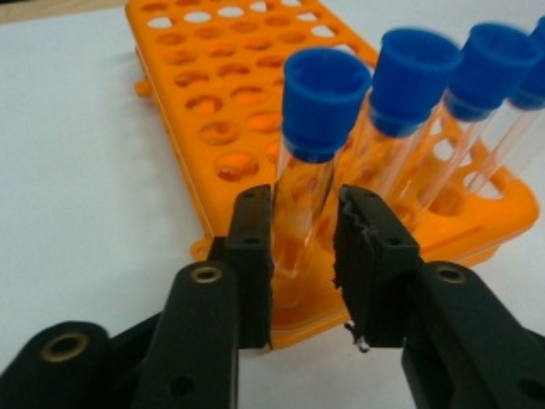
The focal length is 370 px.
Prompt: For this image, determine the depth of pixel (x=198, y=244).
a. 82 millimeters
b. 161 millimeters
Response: b

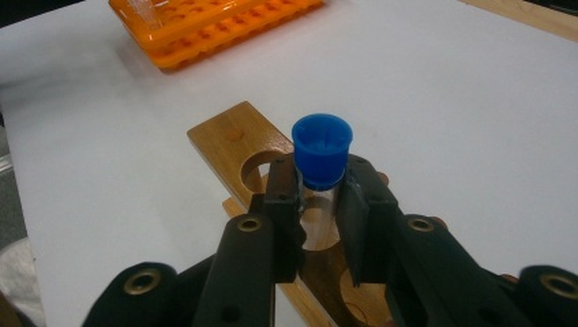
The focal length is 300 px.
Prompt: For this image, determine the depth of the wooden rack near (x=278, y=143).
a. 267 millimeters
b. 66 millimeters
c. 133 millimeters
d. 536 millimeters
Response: c

